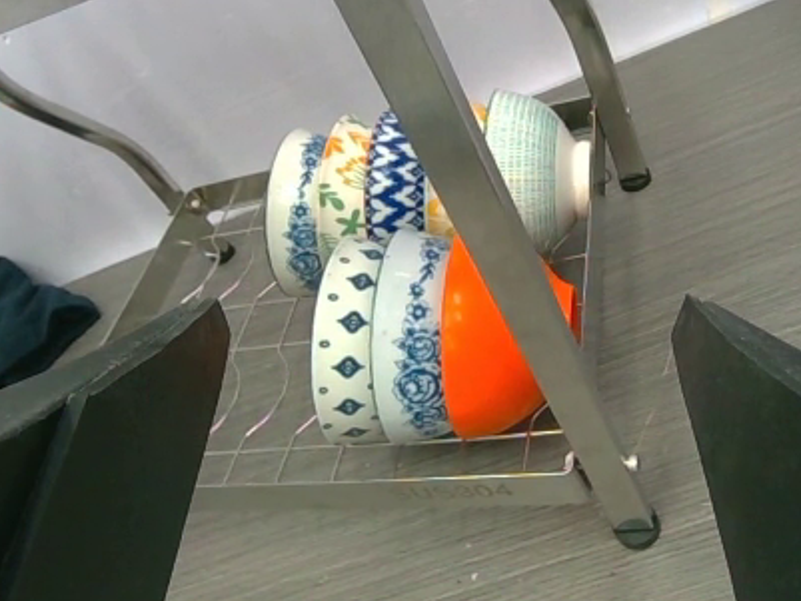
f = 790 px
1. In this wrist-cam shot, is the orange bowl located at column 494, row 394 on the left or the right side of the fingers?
Right.
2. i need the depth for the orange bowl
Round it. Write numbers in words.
Fifteen inches.
